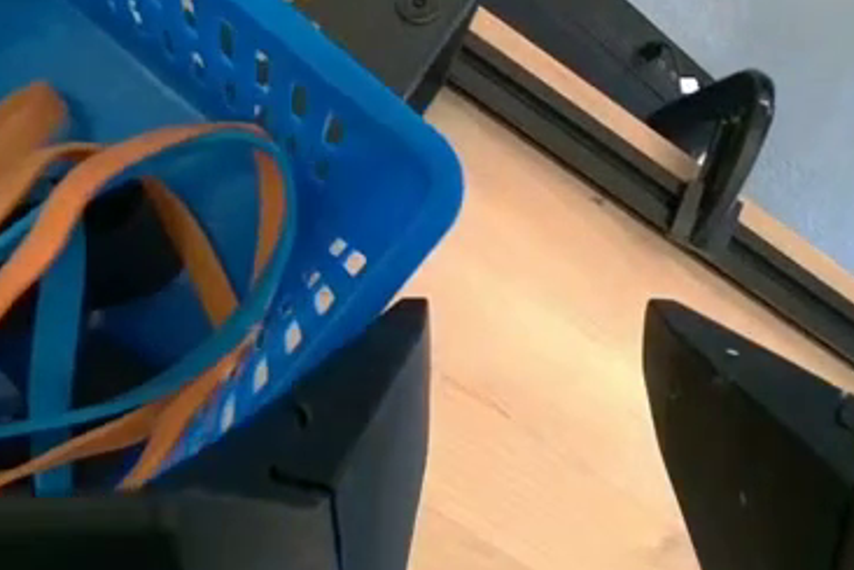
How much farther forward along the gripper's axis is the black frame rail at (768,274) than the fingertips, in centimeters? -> 19.9 cm
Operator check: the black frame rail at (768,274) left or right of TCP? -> right
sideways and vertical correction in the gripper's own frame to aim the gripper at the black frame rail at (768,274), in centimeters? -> 11.6 cm right / 8.7 cm down
